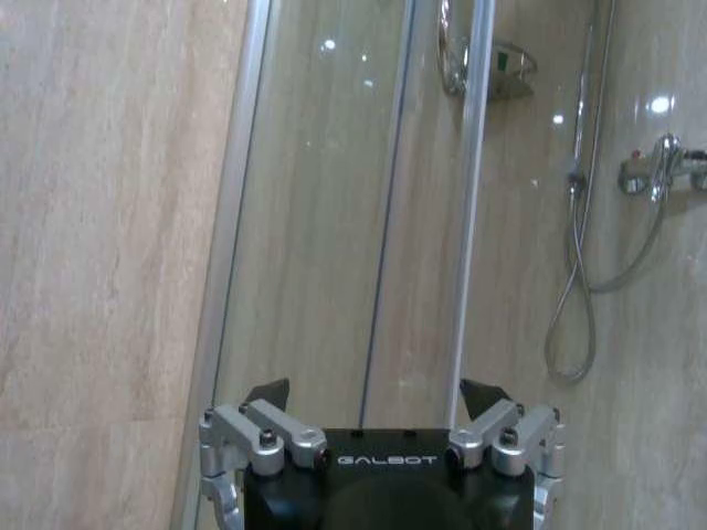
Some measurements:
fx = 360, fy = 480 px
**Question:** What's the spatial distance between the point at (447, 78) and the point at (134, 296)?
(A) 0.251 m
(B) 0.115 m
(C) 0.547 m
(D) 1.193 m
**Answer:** C

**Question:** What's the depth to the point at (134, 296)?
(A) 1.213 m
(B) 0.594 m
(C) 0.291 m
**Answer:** B

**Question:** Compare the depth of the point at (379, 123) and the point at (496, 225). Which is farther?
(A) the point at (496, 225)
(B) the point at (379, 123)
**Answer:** A

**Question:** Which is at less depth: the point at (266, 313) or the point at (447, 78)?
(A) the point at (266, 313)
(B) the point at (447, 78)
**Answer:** B

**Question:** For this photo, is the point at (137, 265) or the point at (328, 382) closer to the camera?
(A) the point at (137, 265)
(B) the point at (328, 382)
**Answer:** B

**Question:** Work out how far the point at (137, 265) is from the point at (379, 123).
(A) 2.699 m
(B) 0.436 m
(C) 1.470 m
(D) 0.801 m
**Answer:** B

